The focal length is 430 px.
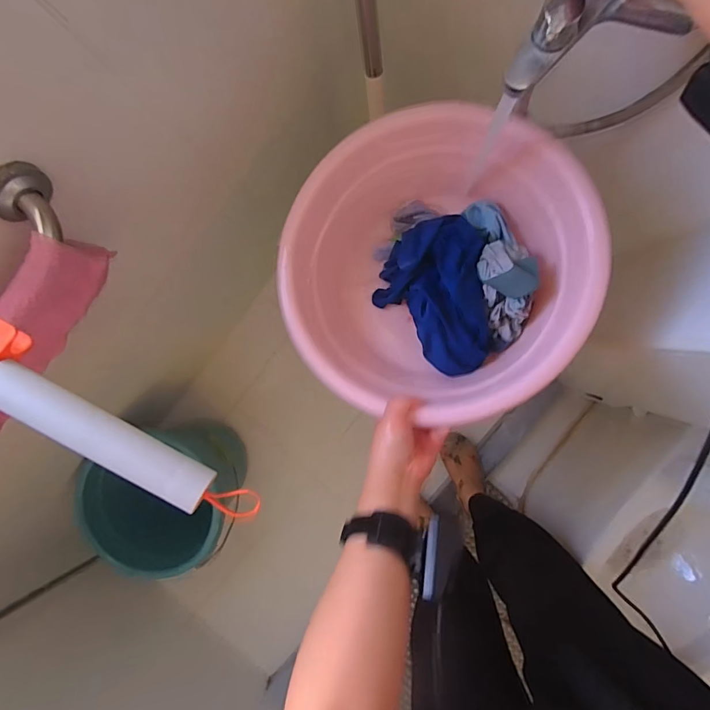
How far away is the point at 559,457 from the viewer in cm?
111.4

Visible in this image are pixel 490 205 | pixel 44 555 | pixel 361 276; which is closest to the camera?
pixel 490 205

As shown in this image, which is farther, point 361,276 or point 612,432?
point 612,432

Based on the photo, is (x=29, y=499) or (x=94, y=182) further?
(x=29, y=499)

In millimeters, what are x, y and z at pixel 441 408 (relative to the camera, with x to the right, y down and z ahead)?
(92, 57, 454)

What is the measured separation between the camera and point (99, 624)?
1054 millimetres

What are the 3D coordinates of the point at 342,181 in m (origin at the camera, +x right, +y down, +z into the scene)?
(-0.015, -0.211, 0.518)

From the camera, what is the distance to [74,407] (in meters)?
0.249

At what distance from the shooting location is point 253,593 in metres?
1.194

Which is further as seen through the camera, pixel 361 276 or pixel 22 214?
pixel 361 276

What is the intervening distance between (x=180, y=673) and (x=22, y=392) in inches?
46.58

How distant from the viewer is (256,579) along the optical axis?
1200mm

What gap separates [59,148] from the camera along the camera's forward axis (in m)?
0.538

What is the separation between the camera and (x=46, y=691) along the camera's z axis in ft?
2.966

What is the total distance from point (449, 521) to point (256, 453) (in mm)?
583

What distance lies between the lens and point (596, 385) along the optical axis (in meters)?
1.040

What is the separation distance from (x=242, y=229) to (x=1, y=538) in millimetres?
859

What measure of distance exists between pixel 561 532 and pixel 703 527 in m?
0.311

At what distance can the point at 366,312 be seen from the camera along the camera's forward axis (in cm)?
59.2

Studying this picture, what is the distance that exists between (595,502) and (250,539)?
917mm

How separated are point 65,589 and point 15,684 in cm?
19.2

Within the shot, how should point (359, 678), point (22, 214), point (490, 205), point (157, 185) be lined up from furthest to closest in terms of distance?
point (157, 185) > point (490, 205) > point (22, 214) > point (359, 678)

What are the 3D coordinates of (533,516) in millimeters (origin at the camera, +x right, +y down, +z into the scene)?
(482, 434, 1151)
